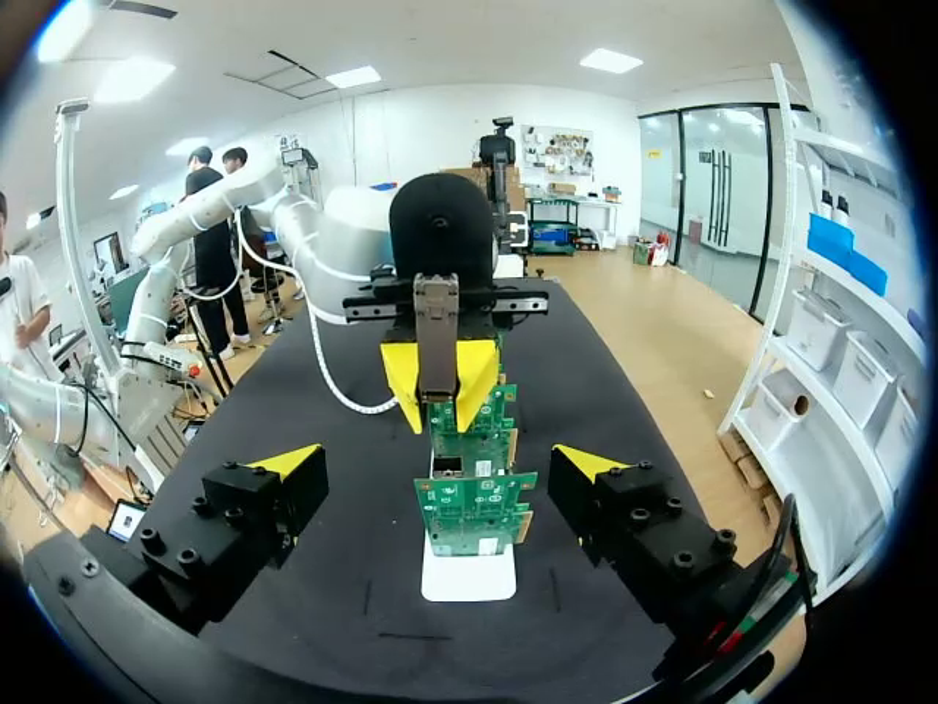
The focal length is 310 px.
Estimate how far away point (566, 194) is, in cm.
384.9
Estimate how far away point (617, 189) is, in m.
3.74
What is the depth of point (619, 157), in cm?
355.4
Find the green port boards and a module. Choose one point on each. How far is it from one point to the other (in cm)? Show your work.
Green port boards: pixel (472, 492), depth ≈ 15.2 cm
Module: pixel (436, 335), depth ≈ 10.4 cm
Gap in the image plane ≈ 8.5 cm
Depth gap = 15.2 − 10.4 = 4.8 cm
Total distance = √(gap in the image plane² + depth gap²) = √(8.5² + 4.8²) = 9.8 cm
